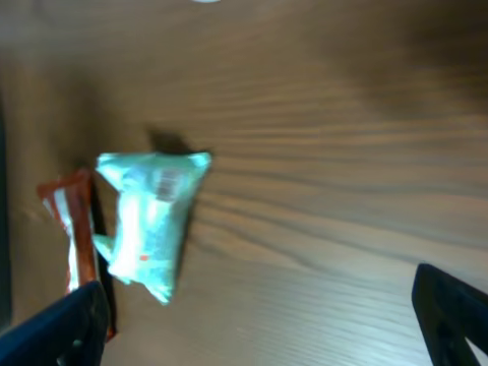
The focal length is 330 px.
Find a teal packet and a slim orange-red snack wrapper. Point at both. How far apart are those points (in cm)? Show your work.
Teal packet: at (155, 179), depth ≈ 23.0 cm
Slim orange-red snack wrapper: at (64, 193), depth ≈ 30.8 cm
Gap across the image ≈ 10.9 cm
Depth gap = 30.8 - 23.0 = 7.8 cm
Straight-line distance = sqrt(gap across the image^2 + depth gap^2) = sqrt(10.9^2 + 7.8^2) = 13.4 cm
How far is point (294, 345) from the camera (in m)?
0.214
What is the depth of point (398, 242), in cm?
17.5
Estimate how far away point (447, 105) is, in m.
0.159
